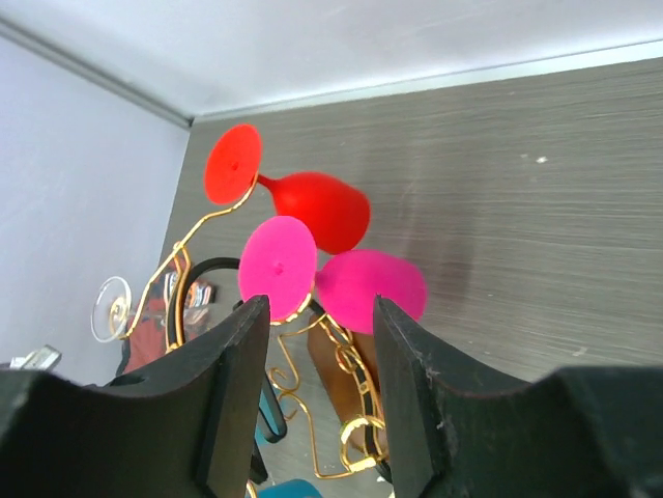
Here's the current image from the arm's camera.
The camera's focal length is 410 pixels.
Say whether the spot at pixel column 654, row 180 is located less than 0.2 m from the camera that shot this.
no
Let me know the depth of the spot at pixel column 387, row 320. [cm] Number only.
11.4
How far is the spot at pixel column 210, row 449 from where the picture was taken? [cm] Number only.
7.3
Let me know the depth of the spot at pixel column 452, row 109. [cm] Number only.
53.2
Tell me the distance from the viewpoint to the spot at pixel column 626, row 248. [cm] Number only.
39.5
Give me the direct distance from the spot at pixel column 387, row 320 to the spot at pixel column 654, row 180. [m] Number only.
0.421
